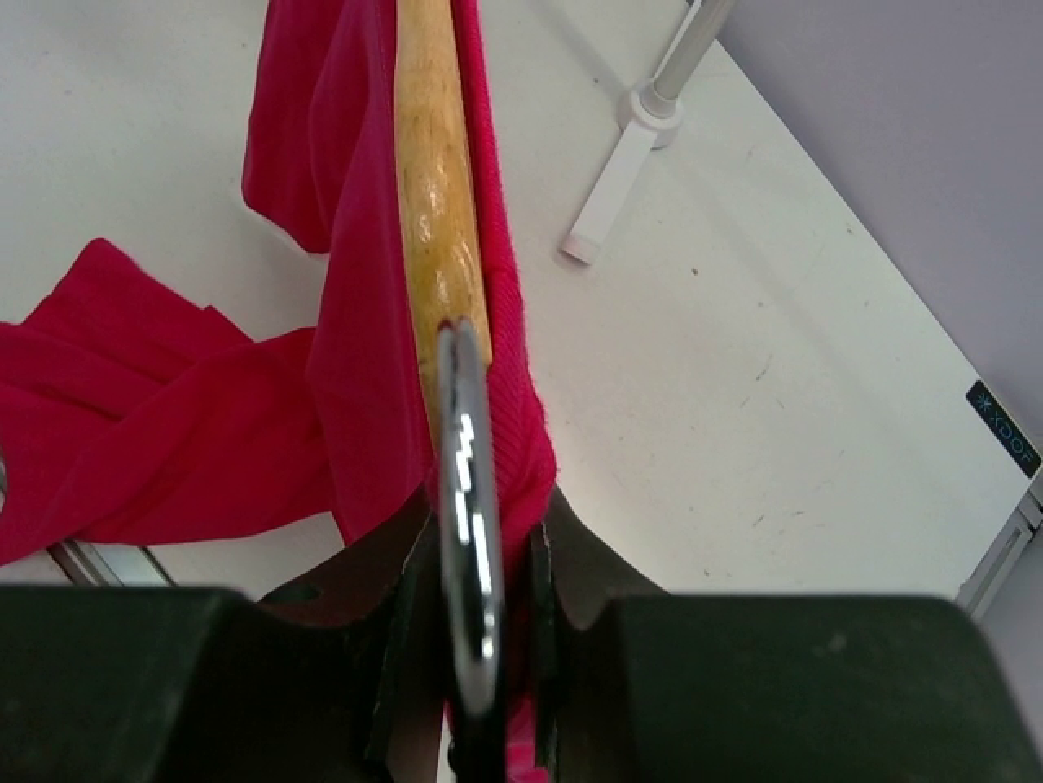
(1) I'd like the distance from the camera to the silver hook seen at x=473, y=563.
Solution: Approximately 9.0 cm.
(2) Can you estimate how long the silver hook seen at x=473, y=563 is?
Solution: About 5.7 cm, I think.
